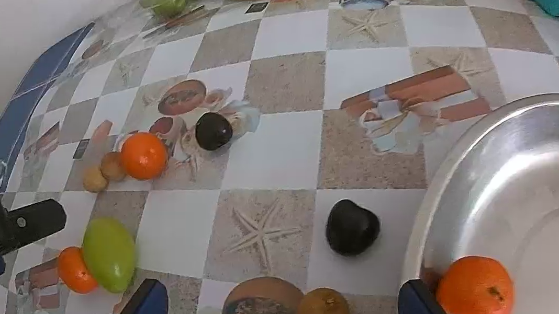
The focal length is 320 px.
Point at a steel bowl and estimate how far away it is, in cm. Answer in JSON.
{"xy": [557, 187], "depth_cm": 14.4}
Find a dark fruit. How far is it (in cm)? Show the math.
Pixel: (353, 227)
Edge pixels: (328, 218), (373, 242)
Size in pixels = √((373 - 328)² + (242 - 218)²) = 51 px
Real size ≈ 2.7 cm
Distance = focal length · real size / size in pixels = 320 · 2.7 / 51 = 16.9 cm
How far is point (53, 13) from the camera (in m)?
0.48
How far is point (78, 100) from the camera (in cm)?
34.7
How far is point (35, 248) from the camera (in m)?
0.27
